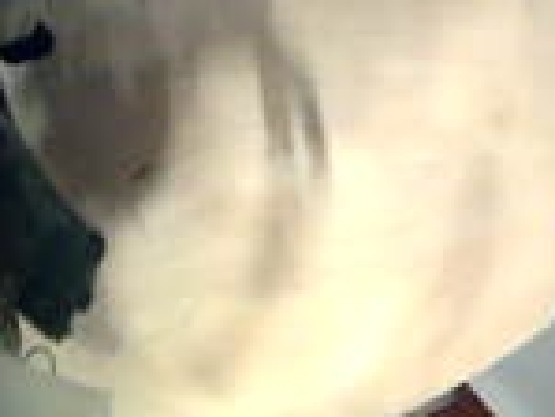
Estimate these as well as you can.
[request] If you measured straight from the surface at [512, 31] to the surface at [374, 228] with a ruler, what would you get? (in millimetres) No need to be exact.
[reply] 133
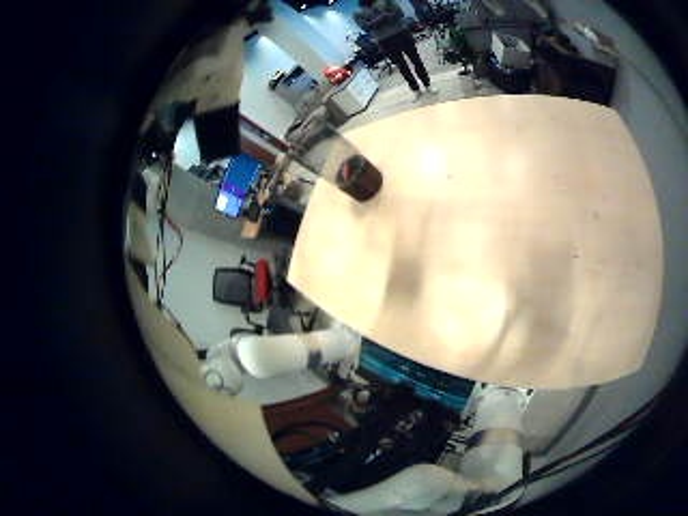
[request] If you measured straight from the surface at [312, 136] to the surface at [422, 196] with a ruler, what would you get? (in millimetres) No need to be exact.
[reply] 283
